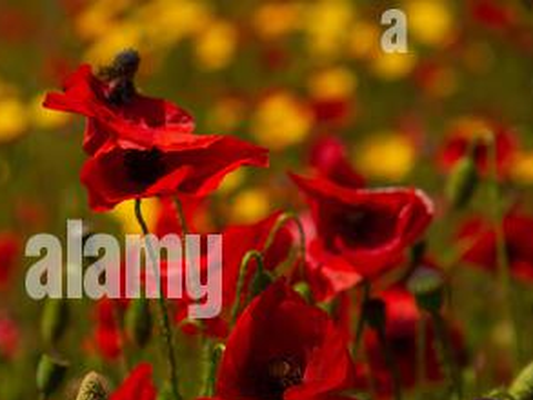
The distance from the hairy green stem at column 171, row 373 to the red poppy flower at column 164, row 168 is 7.8 cm.
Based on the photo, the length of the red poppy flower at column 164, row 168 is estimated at 6.5 cm.
